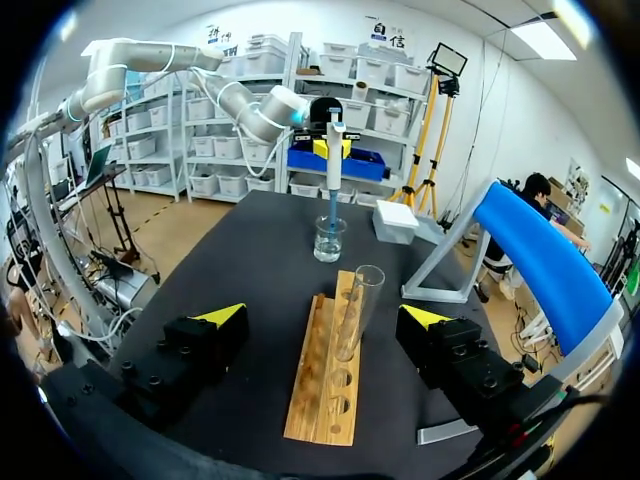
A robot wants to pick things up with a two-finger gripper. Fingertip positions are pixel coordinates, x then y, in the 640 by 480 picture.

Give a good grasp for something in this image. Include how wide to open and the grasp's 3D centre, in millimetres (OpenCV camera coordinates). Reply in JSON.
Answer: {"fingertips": [[310, 238], [345, 246]], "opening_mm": 74, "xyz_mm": [8, 18, 434]}

